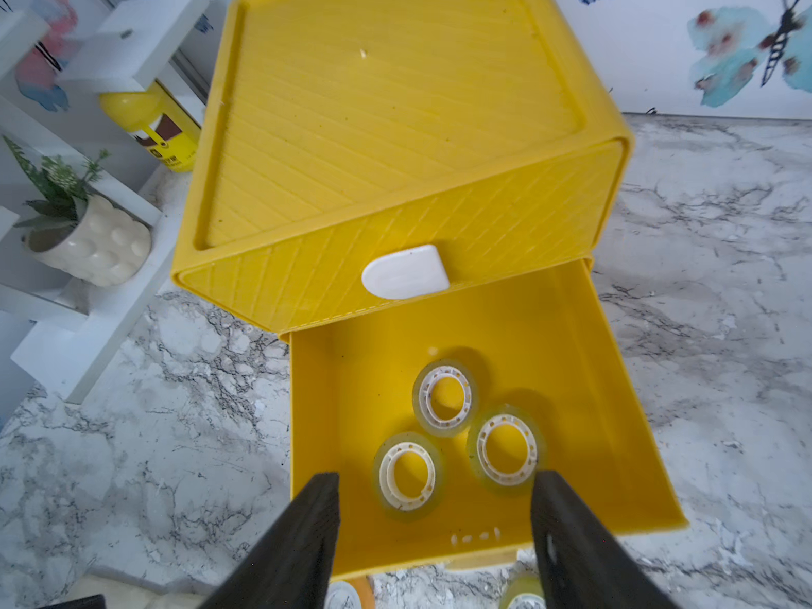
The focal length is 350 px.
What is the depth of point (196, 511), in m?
0.332
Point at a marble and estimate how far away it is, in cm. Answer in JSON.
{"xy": [758, 251], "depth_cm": 30.5}
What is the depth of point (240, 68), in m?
0.199
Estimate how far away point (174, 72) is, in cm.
45.9
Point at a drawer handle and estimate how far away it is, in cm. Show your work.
Pixel: (404, 275)
Opposite edges: (363, 285), (442, 265)
Size in pixels = √((442 - 363)² + (285 - 265)²) = 81 px
Actual size ≈ 3.6 cm
Depth = focal length × actual size / size in pixels = 350 × 3.6 / 81 = 15.6 cm
